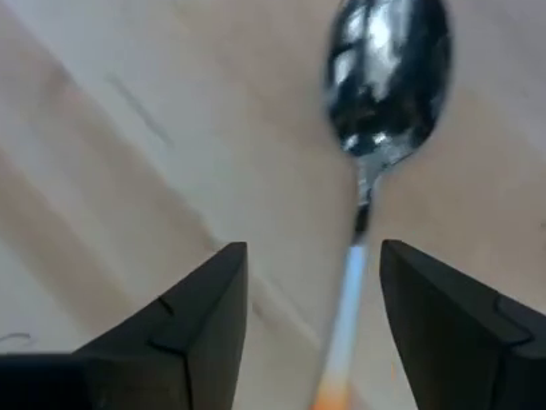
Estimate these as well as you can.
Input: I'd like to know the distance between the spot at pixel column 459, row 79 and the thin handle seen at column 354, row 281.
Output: roughly 68 mm
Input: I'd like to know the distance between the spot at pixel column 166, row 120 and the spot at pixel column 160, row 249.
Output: roughly 46 mm
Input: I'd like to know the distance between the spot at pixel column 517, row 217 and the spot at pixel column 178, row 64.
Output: roughly 115 mm
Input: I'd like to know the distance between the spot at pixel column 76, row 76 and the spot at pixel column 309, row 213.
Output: roughly 98 mm
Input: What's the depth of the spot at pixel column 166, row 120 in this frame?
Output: roughly 149 mm
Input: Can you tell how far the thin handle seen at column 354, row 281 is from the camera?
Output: roughly 138 mm
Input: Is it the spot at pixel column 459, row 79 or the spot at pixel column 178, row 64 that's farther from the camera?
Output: the spot at pixel column 178, row 64
